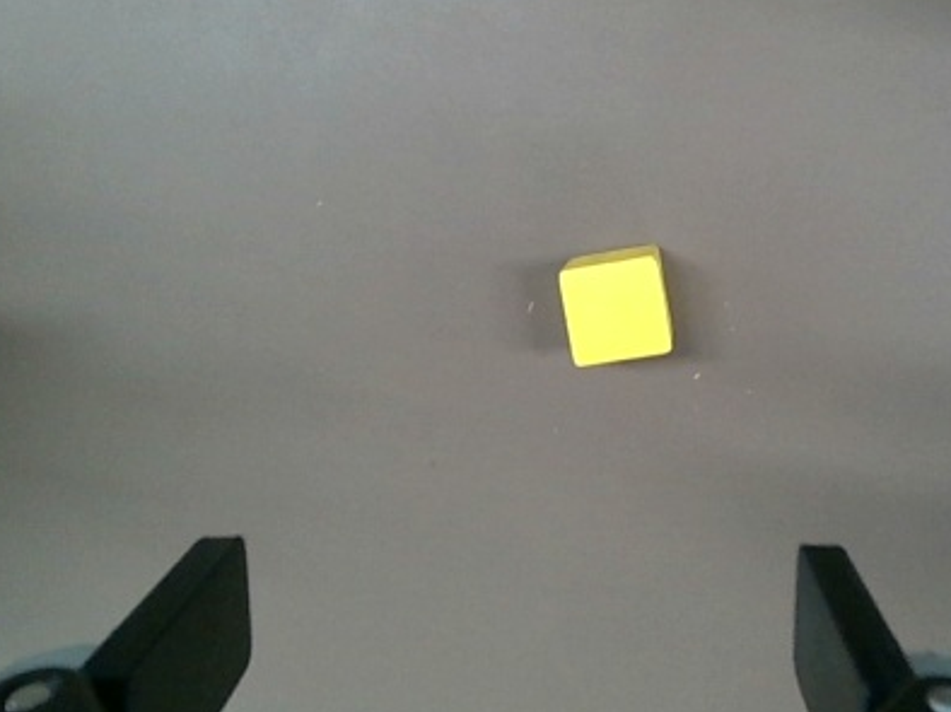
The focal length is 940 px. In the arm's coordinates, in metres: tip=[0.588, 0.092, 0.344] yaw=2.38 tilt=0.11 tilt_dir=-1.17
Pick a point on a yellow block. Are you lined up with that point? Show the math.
Yellow block: pixel (611, 290)
Going straight down, the gripper lands at: (624, 303)
Offset right in the picture ≈ -0.007 m
Offset up in the picture ≈ 0.006 m
Picture right, in the arm's axes = (cos(yaw), sin(yaw)) = (cos(2.38), sin(2.38)) = (-0.724, 0.690)
Picture up, in the arm's axes = (-sin(yaw), cos(yaw)) = (-0.690, -0.724)
Move = offset right * picture right + offset up * picture up = -0.007 * (-0.724, 0.690) + 0.006 * (-0.690, -0.724) = (0.001, -0.009) m
Goal = tip + move = (0.588, 0.092) + (0.001, -0.009) = (0.589, 0.083) m
Distance to move = sqrt(0.001^2 + (-0.009)^2) = 0.009 m
Lined up (within 0.02 m)? 0.009 < 0.02, so yes
